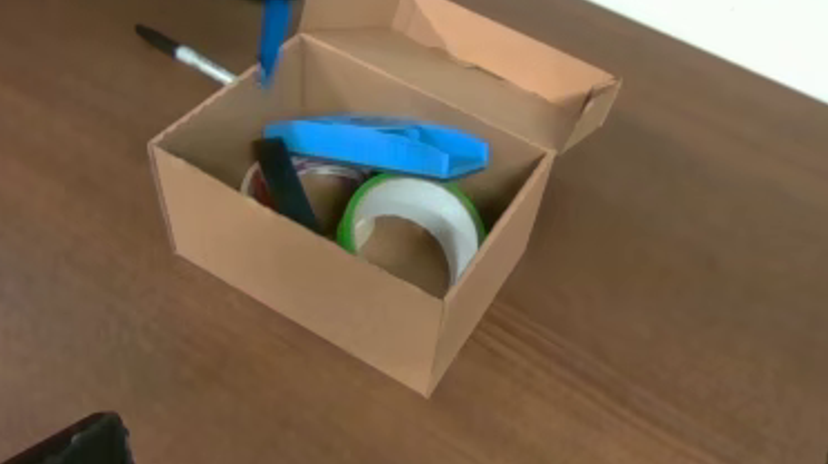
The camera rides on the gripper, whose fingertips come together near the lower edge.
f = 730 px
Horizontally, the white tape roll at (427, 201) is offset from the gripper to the left.
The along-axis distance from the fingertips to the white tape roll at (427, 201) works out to 0.341 m.
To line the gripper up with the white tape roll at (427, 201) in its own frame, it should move 0.040 m left and 0.129 m down.
